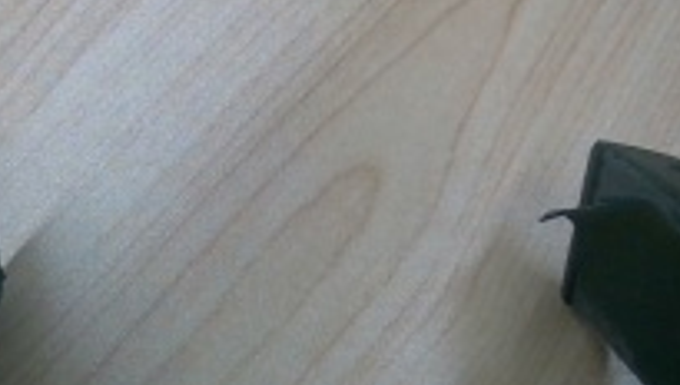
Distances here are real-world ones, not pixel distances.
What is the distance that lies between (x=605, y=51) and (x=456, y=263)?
0.05 meters

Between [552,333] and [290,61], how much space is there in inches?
2.22

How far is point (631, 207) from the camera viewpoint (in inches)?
3.29

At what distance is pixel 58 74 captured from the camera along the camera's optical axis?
0.11 metres

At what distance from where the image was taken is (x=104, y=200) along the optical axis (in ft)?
0.34

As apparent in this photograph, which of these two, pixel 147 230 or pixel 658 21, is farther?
pixel 658 21

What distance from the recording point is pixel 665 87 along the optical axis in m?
0.12

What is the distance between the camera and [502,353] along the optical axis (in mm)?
102

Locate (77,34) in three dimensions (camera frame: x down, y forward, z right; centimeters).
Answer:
(-2.6, 11.4, -4.3)

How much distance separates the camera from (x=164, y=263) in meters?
0.10

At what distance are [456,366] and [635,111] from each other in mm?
52

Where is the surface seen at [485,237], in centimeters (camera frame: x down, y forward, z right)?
(0.7, 10.9, 2.0)

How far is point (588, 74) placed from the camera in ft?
0.41

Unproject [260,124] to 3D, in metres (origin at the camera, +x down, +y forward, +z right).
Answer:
(-0.011, 0.111, -0.013)

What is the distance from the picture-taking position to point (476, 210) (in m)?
0.11

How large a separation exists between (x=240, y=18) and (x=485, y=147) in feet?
0.15

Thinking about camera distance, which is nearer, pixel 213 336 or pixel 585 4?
pixel 213 336

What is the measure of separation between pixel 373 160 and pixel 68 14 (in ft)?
0.18

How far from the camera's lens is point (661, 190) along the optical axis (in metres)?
0.08
